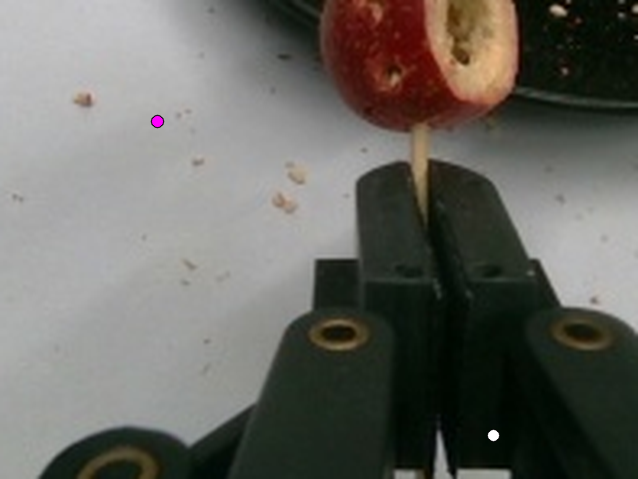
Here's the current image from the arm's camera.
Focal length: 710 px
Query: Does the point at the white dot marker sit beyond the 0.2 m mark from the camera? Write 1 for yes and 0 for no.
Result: 0
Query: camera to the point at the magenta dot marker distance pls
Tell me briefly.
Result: About 0.164 m from the camera.
